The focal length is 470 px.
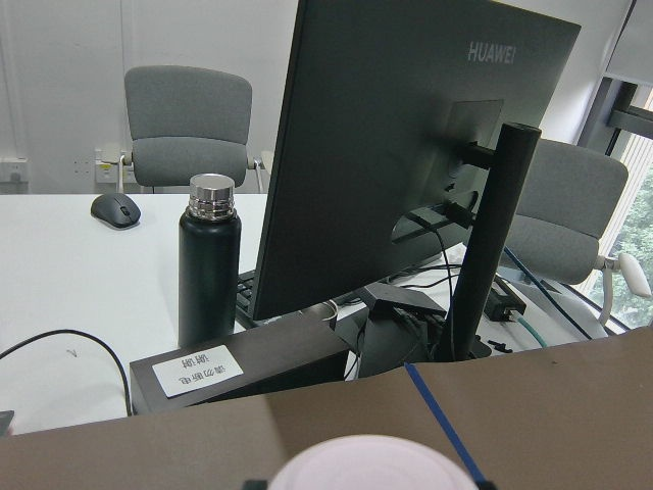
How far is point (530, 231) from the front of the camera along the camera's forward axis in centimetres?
151.7

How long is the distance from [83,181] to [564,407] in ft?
7.038

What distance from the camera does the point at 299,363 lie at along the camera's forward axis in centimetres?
51.4

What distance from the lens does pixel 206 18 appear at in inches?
77.69

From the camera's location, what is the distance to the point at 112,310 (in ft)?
2.135

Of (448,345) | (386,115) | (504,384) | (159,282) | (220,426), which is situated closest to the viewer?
(220,426)

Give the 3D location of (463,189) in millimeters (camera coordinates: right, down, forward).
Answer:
(174, -69, 605)

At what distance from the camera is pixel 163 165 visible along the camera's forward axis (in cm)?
169.6

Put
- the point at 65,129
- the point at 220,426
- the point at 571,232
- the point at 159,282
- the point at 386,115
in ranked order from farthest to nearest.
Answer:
1. the point at 65,129
2. the point at 571,232
3. the point at 159,282
4. the point at 386,115
5. the point at 220,426

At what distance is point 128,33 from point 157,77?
0.434m

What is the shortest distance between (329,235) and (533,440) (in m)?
0.262

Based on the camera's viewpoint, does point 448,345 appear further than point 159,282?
No

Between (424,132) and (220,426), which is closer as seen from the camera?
(220,426)

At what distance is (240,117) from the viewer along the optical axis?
1765mm

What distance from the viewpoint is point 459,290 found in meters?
0.578

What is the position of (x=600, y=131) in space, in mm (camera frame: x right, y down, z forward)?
(1212, -499, 2093)

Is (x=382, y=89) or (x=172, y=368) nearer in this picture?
(x=382, y=89)

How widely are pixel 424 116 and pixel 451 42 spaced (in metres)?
0.071

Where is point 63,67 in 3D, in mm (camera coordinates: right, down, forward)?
(-1045, -695, 1863)

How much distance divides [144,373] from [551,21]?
62.5 cm

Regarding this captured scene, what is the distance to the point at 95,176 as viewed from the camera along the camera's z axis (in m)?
2.096

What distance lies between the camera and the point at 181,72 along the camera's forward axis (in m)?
1.651

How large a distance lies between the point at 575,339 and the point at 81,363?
72.1cm
